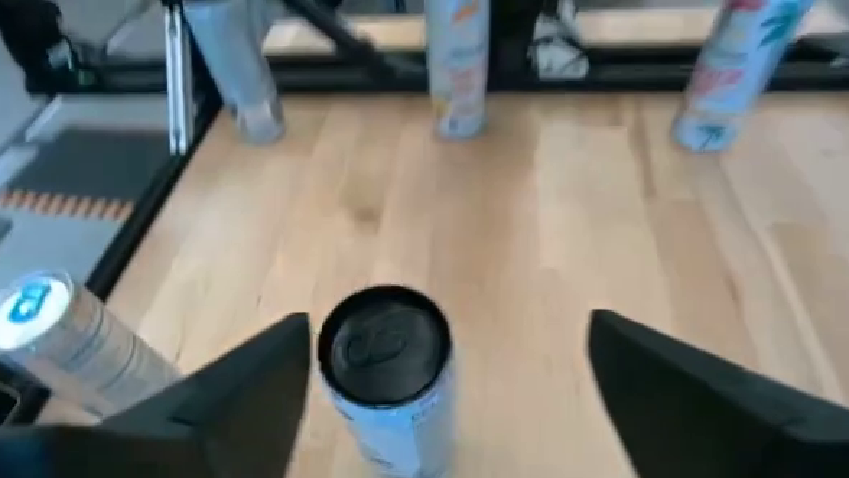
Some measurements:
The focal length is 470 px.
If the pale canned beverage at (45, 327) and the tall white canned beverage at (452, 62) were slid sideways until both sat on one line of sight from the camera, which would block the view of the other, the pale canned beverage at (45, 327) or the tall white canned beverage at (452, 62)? the pale canned beverage
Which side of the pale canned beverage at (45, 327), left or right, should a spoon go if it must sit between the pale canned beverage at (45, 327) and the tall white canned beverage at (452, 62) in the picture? right
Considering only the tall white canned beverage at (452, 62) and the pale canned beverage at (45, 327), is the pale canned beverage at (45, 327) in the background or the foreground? the foreground
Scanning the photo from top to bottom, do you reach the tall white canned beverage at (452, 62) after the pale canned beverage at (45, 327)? no
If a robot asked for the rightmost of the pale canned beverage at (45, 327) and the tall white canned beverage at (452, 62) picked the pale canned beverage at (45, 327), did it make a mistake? yes
